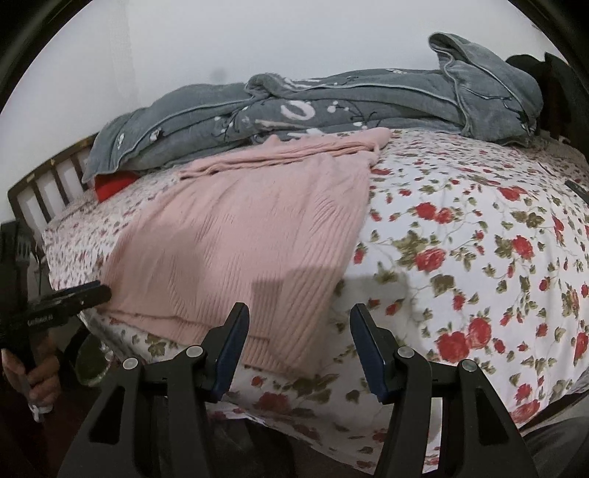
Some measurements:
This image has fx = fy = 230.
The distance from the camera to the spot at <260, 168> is thirty-one centimetres.
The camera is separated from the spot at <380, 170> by twenty-three centimetres.
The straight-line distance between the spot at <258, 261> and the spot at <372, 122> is fifty-two centimetres.
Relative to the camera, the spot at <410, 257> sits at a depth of thirteen centimetres.
